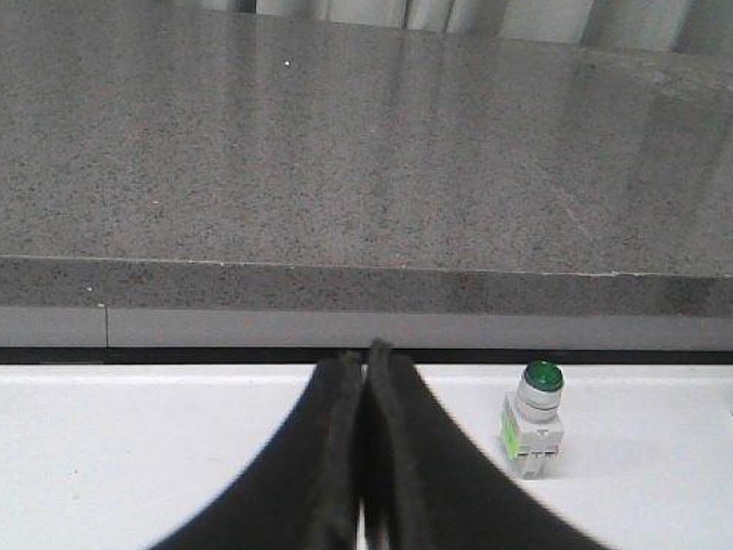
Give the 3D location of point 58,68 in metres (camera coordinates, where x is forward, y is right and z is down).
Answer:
(0.724, -0.308, -0.206)

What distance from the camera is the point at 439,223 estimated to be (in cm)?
57.3

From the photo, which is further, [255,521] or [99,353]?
[99,353]

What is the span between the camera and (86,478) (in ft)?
1.47

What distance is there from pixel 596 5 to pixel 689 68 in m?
0.18

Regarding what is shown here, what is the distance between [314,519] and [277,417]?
17.87 inches

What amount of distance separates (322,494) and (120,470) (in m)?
0.42

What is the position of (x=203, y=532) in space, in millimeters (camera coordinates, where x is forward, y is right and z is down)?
(67, -14, 23)

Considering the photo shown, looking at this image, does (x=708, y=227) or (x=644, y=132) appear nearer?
(x=708, y=227)

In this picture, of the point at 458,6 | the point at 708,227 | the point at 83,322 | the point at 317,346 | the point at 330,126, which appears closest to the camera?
the point at 83,322

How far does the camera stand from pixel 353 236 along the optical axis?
539 millimetres

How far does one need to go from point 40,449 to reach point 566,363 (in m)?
0.39

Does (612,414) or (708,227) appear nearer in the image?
(612,414)

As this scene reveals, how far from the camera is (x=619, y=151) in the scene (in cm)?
75.0

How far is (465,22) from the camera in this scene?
42.59 inches

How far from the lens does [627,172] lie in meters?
0.71

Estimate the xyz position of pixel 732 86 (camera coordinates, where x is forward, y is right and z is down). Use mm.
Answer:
(1004, 502, -259)

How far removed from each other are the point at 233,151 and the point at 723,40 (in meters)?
0.96

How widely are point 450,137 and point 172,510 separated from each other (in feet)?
1.44

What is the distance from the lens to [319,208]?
56.7 cm

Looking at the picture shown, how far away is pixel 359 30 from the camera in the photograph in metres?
0.99

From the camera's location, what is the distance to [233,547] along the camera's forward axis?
6.3 cm

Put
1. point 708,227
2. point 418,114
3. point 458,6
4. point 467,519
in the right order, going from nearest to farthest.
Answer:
1. point 467,519
2. point 708,227
3. point 418,114
4. point 458,6
